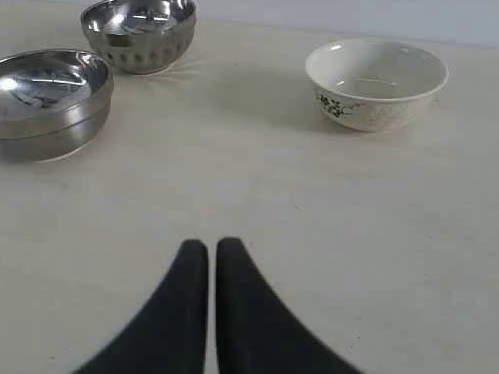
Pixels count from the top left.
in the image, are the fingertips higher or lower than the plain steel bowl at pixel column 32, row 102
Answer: lower
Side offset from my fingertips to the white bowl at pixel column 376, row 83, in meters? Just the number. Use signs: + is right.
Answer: 0.174
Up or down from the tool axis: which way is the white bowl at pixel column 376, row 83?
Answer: down
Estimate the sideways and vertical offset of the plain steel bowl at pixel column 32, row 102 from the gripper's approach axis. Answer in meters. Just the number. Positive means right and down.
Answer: [-0.172, 0.059]
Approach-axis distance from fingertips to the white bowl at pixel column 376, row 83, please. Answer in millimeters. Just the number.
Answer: 400
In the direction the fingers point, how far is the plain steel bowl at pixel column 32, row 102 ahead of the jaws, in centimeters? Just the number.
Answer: 36.3
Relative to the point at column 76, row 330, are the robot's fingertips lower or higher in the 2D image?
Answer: higher
